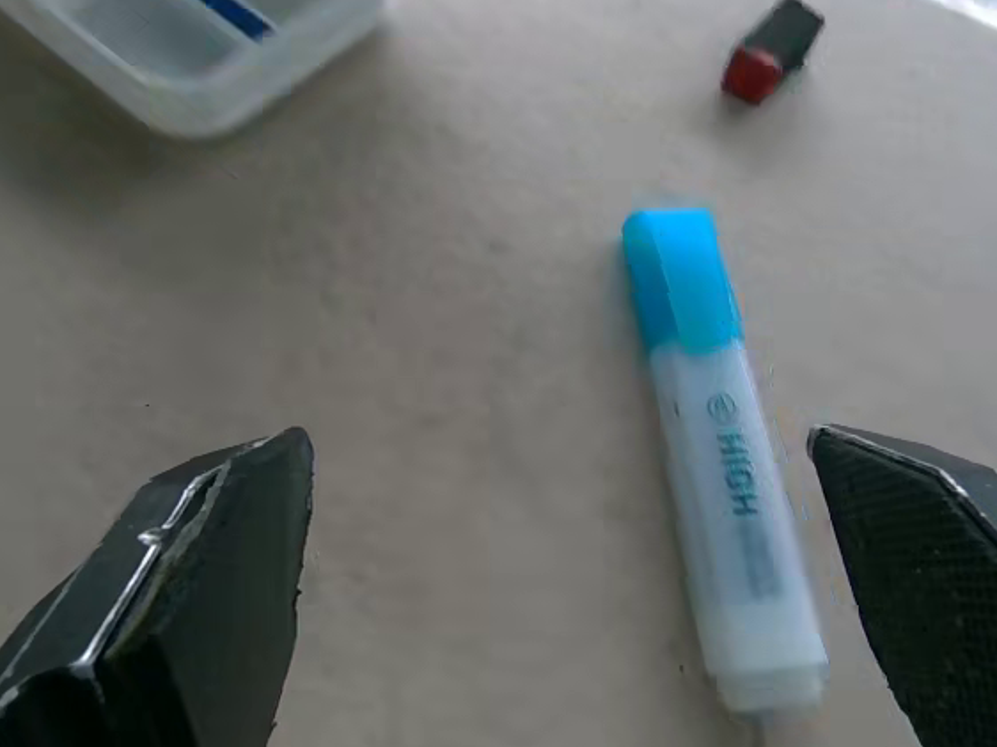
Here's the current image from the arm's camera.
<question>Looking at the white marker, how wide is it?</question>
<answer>Approx. 2.3 cm.</answer>
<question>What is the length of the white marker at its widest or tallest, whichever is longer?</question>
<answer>Approx. 12.0 cm.</answer>
